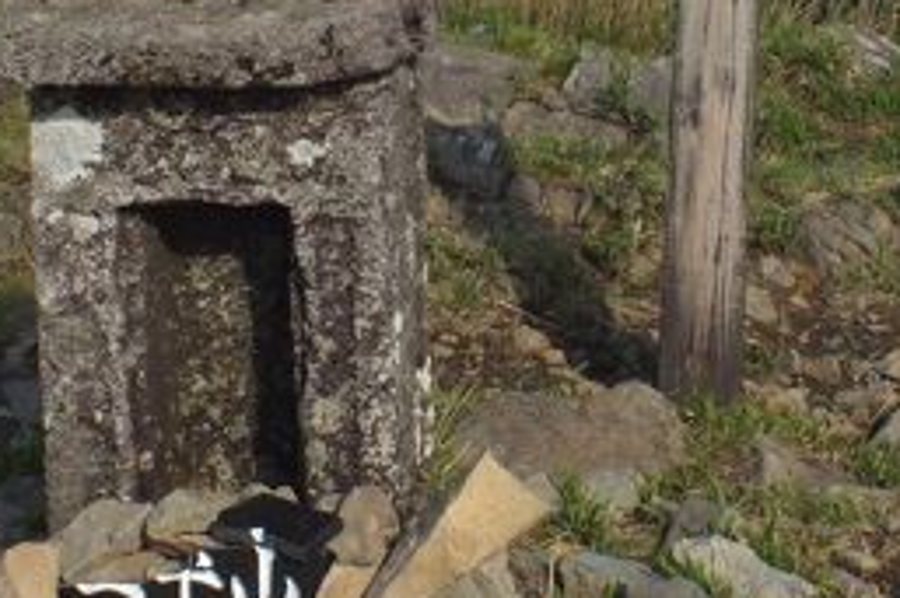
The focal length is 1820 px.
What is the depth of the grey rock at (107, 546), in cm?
364.8
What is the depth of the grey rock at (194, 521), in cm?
369.7
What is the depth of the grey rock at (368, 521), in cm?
358.0
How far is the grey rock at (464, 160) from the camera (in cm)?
656.6
